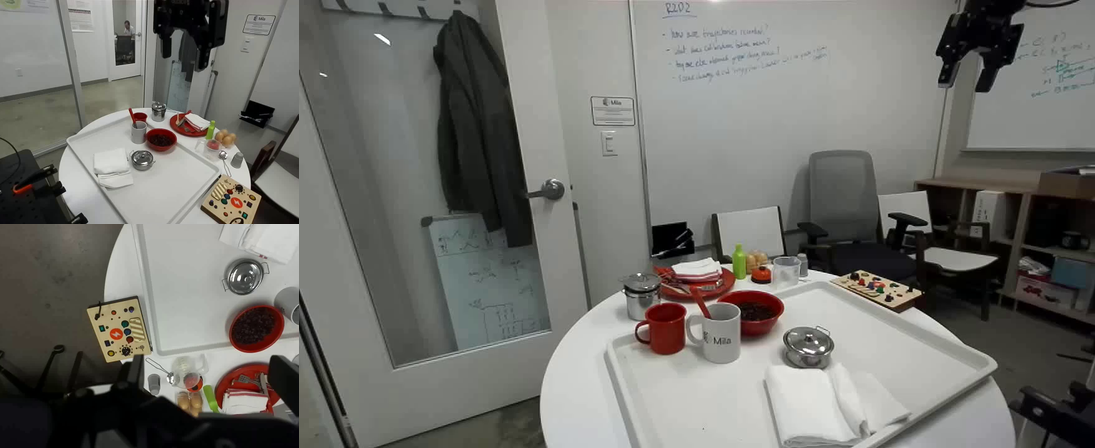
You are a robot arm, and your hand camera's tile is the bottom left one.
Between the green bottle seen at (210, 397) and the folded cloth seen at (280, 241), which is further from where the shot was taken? green bottle
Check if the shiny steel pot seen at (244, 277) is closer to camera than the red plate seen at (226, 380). yes
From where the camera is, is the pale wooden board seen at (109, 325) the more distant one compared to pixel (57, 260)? no
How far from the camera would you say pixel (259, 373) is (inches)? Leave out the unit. 32.0
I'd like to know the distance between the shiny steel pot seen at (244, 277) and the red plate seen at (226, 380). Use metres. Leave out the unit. 0.380
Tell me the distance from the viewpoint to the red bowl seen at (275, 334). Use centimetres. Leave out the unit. 67.9
